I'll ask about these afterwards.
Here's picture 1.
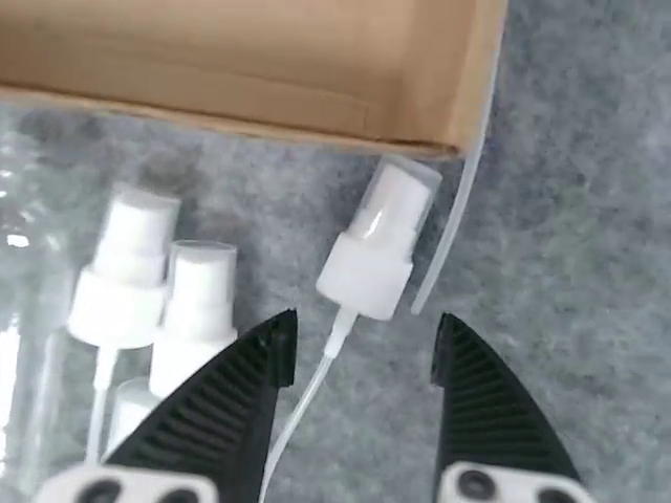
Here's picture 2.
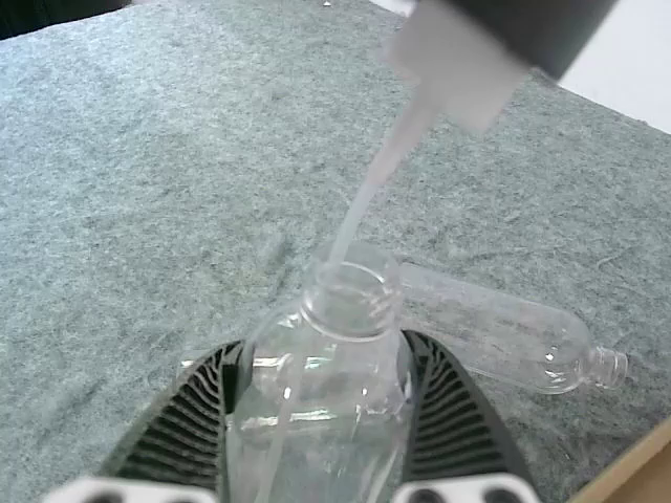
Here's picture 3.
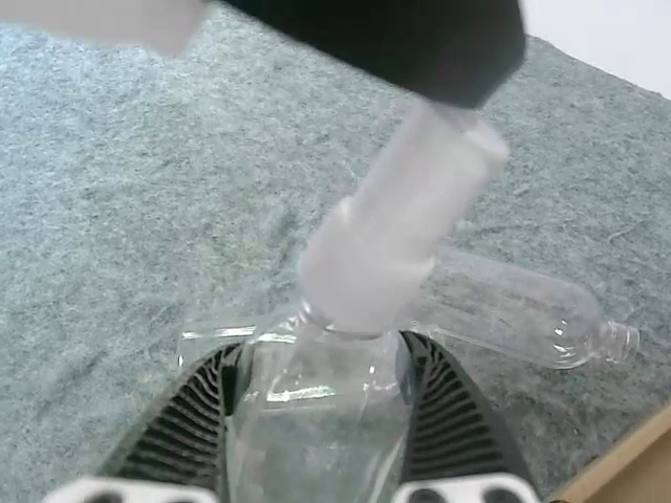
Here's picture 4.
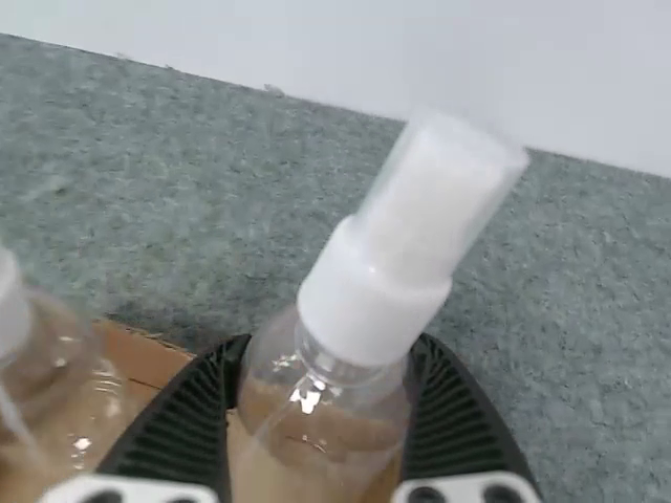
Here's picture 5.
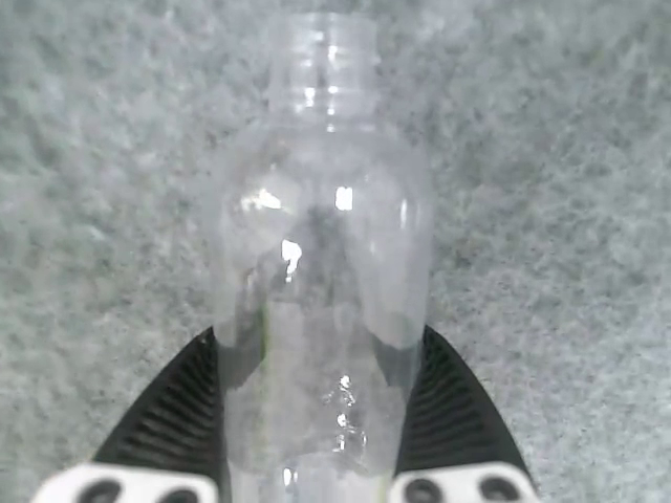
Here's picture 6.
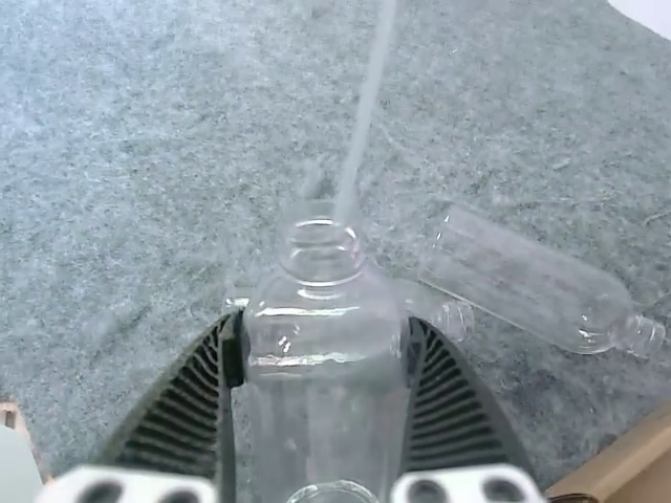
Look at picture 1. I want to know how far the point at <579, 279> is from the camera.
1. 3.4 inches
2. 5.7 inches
2
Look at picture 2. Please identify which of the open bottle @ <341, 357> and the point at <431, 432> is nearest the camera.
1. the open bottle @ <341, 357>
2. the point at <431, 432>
2
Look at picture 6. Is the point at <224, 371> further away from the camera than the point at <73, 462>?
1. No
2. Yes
1
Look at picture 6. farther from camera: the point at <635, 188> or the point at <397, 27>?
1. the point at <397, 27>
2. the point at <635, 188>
1
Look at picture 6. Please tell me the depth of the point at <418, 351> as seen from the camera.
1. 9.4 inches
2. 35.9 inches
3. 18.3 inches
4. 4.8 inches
4
